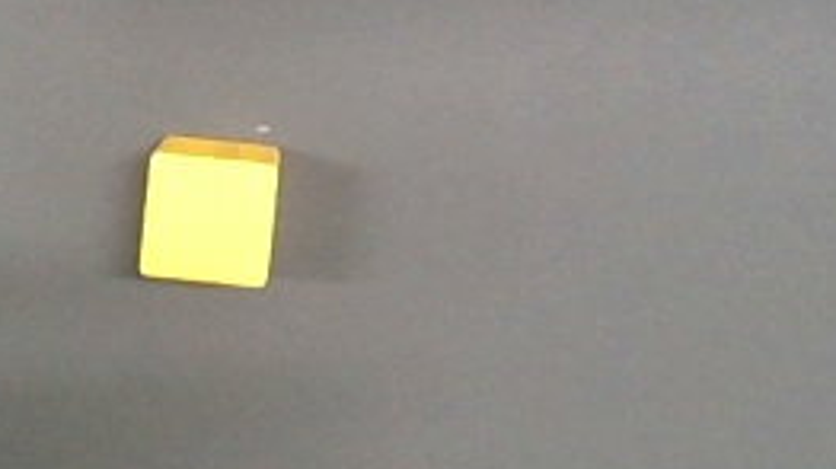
Give your best guess for how wide the yellow block at (x=209, y=221) is.
It's about 5.0 centimetres across.

Checking: how far is the yellow block at (x=209, y=221) from my camera right now?
48.6 centimetres or so.

